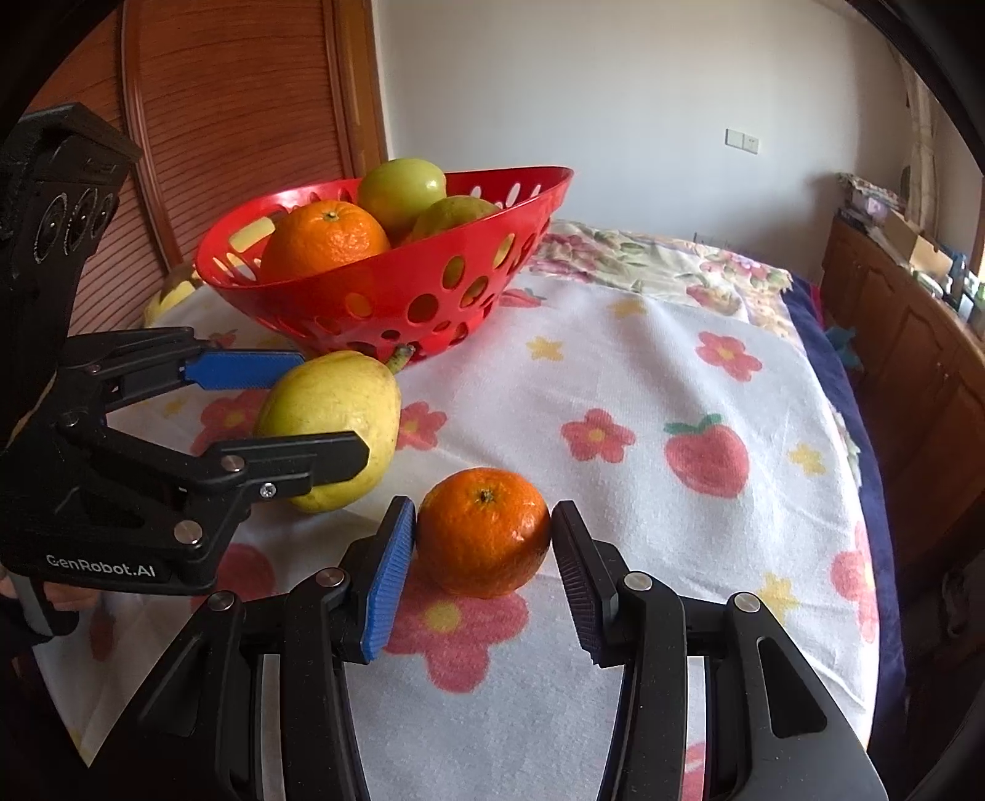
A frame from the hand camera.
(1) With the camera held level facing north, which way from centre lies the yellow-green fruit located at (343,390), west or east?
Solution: West
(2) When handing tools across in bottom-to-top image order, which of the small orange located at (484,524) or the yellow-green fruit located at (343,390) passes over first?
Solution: The small orange
